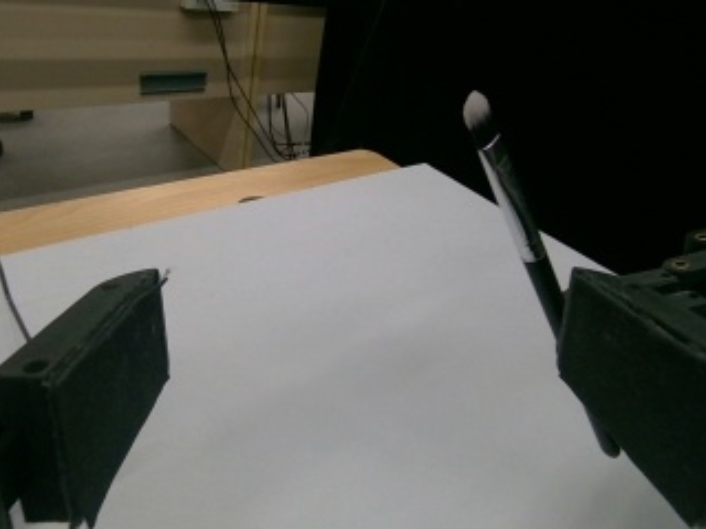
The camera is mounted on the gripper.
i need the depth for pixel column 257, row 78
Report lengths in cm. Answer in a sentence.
The estimated depth of pixel column 257, row 78 from the camera is 160.5 centimetres.
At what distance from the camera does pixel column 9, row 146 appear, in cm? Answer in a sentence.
The depth of pixel column 9, row 146 is 161.3 centimetres.
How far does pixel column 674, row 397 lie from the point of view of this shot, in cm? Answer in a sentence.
In camera coordinates, pixel column 674, row 397 has a depth of 6.4 centimetres.
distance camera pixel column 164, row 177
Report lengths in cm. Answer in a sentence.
Pixel column 164, row 177 is at a depth of 167.9 centimetres.
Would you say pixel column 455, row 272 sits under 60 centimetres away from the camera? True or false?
True.
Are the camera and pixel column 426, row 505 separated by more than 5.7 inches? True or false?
True.
